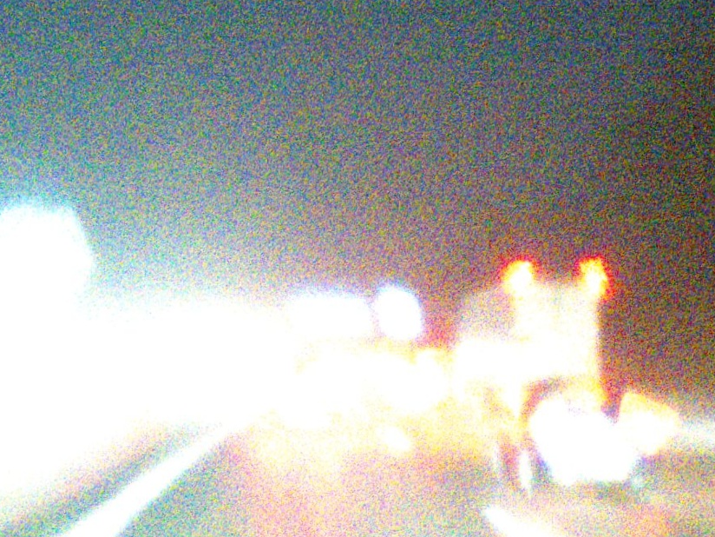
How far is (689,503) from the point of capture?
619 inches

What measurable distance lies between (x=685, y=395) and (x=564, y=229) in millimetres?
25427

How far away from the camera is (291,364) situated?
29339 millimetres

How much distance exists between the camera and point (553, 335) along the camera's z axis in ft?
135

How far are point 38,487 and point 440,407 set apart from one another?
1363 inches

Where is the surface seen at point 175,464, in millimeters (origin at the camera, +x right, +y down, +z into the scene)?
(-2818, 2894, 21531)

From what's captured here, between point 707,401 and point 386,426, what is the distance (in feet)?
46.6

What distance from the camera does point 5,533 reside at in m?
12.4

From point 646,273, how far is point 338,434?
14.8m

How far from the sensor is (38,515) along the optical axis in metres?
14.1

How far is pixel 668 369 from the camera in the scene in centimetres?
1609

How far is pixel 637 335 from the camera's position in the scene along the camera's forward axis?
135ft

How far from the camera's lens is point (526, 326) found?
41.2 metres

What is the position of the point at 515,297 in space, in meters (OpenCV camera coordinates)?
(4.65, 0.81, 41.18)

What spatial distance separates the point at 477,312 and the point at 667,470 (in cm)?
2543

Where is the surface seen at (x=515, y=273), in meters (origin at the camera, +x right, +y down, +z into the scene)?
(4.64, 0.15, 41.29)

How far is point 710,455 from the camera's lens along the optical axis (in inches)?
621
